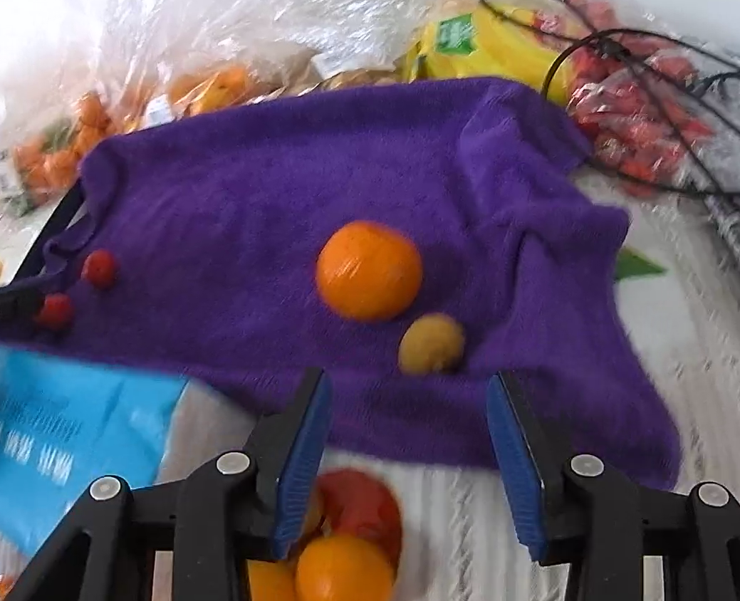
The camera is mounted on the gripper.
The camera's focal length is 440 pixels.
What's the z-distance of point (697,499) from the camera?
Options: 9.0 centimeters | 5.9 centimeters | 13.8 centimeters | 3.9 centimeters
5.9 centimeters

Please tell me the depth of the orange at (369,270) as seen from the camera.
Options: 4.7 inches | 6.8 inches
6.8 inches

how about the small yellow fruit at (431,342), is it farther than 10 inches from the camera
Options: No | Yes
No

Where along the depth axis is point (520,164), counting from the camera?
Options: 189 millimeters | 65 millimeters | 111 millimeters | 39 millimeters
189 millimeters

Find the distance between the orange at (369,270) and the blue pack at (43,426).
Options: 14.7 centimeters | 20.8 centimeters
14.7 centimeters

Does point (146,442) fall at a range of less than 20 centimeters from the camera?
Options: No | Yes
Yes

